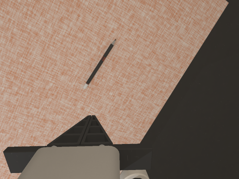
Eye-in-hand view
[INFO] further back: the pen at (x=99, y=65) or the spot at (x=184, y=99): the spot at (x=184, y=99)
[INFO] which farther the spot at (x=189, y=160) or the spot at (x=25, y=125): the spot at (x=189, y=160)
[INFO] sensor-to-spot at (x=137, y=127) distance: 38.8 centimeters
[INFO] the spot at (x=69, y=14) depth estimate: 29.5 centimeters
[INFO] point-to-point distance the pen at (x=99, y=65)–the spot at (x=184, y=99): 116.3 centimeters
